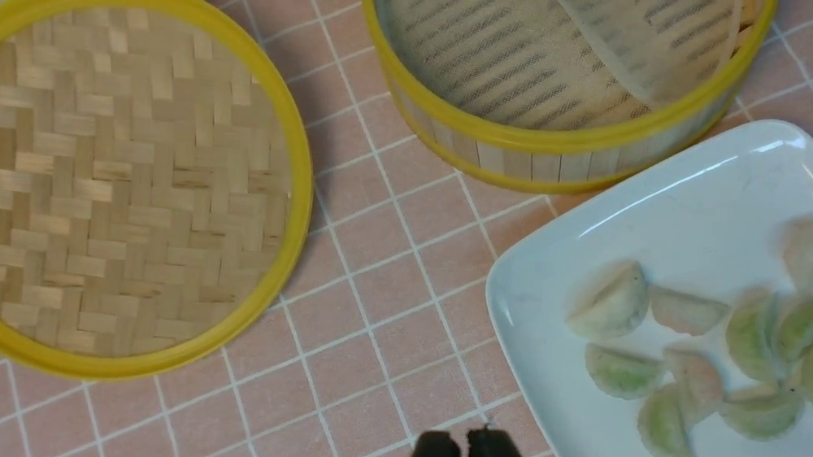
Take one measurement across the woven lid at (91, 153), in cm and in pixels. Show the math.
Actual span ~ 23.5 cm
Edges: (9, 35), (213, 327)
Span in pixels = sqrt((213 - 9)**2 + (327 - 35)**2) = 356 px
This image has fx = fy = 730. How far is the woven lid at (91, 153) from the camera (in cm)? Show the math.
Distance from the camera = focal length * actual span / span in pixels = 730 * 23.5 / 356 = 48.2 cm
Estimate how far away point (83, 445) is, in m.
0.48
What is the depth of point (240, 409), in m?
0.48
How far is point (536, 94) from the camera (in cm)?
48.3
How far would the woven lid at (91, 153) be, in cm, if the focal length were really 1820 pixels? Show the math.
Distance from the camera = focal length * actual span / span in pixels = 1820 * 23.5 / 356 = 120.1 cm
